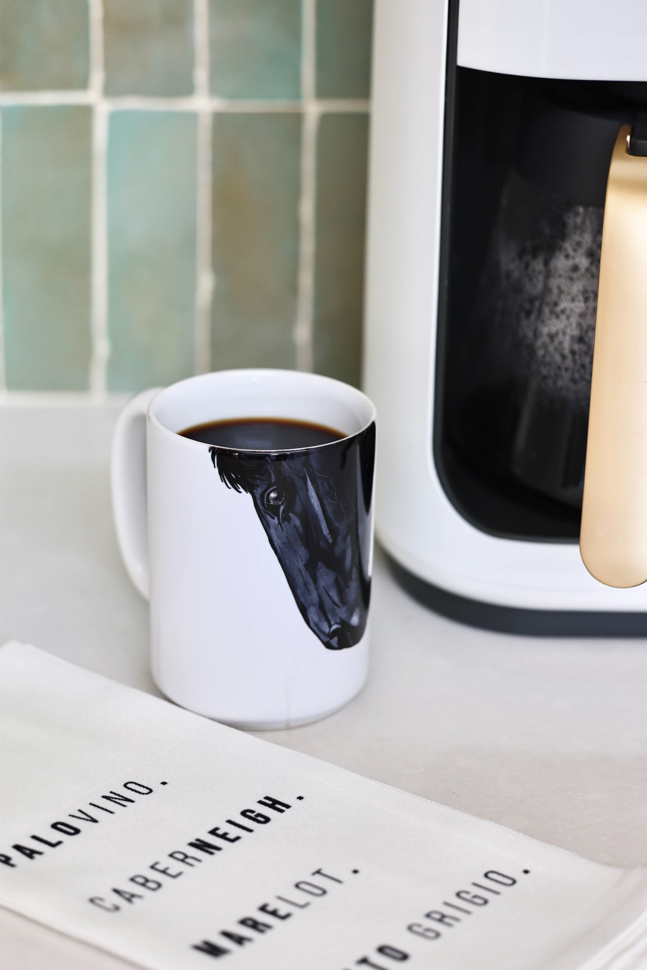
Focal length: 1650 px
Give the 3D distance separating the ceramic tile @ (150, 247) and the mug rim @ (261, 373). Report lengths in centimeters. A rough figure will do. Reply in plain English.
distance from the ceramic tile @ (150, 247) to the mug rim @ (261, 373) is roughly 20 cm

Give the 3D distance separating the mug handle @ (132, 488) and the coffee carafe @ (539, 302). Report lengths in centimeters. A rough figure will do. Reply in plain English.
distance from the mug handle @ (132, 488) to the coffee carafe @ (539, 302) is roughly 17 cm

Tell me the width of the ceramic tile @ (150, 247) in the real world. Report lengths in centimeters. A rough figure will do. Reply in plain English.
A grasp on the ceramic tile @ (150, 247) requires a jaw opening of about 4 cm.

